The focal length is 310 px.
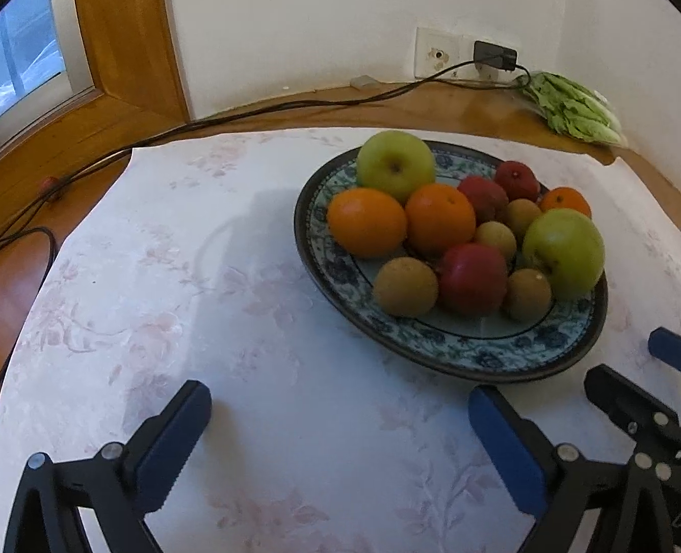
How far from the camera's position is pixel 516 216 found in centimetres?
14.7

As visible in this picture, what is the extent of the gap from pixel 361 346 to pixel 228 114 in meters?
0.336

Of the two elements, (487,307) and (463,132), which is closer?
(487,307)

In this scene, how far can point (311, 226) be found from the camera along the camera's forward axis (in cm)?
15.0

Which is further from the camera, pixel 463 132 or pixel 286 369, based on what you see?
pixel 463 132

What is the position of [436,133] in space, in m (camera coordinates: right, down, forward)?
(0.093, -0.141, 0.273)

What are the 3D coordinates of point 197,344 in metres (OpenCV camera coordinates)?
(-0.062, 0.029, 0.124)

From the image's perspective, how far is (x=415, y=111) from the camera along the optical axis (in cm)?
31.9

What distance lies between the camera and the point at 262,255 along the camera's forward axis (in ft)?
0.517

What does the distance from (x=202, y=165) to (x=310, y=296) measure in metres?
0.166

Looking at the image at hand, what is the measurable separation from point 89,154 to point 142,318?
28.7 cm

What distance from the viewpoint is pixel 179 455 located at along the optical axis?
0.243ft

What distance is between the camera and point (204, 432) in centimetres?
10.0

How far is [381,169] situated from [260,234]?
7.4 cm

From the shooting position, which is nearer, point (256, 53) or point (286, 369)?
point (286, 369)

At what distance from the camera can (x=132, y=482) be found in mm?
50

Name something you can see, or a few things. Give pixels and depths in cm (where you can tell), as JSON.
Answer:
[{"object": "black cable", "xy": [250, 111]}, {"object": "blue-patterned plate", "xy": [459, 350], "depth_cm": 11.4}]

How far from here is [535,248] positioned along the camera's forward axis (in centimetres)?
12.2
